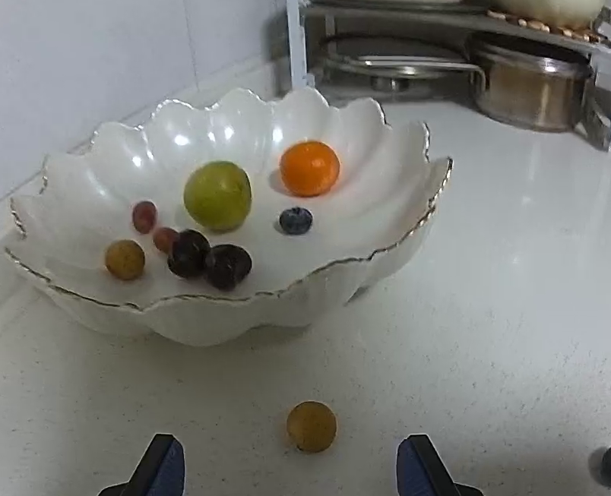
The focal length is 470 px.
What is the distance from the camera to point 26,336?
263 mm

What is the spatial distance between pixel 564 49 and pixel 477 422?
18.20 inches

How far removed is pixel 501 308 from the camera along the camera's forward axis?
0.27 m

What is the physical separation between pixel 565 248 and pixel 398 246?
0.18m

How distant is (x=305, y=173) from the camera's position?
1.128 ft

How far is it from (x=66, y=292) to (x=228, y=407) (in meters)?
0.10

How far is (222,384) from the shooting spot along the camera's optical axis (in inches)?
9.00

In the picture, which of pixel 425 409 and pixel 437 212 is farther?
pixel 437 212

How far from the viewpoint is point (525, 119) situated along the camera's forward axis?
1.630ft

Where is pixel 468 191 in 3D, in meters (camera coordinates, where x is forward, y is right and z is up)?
(0.379, 0.137, 0.051)

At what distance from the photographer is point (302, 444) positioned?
7.38 inches

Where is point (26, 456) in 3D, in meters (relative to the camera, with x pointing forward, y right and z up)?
(0.191, -0.144, -0.102)

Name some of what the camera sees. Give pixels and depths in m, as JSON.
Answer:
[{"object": "counter", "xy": [523, 279], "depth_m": 0.286}, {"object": "white bowl", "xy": [371, 264], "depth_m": 0.210}, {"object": "small yellow-brown fruit", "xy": [311, 427], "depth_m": 0.190}]

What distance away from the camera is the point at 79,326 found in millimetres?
267

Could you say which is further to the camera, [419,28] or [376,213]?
[419,28]

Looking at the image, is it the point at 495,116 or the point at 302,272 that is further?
the point at 495,116

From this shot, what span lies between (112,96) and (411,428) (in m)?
0.35

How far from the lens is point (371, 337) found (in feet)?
0.82
